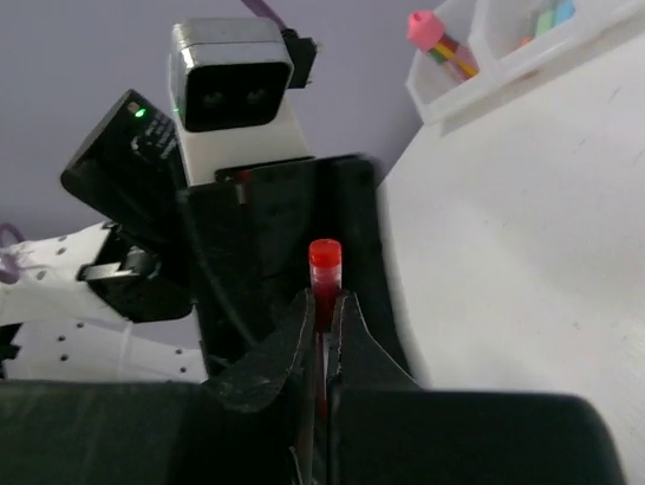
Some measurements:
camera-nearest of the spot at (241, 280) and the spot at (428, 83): spot at (241, 280)
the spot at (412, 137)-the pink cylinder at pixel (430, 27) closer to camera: pink cylinder at pixel (430, 27)
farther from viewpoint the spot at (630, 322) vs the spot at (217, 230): spot at (630, 322)
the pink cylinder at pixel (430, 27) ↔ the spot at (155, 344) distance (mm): 488
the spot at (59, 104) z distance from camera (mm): 634
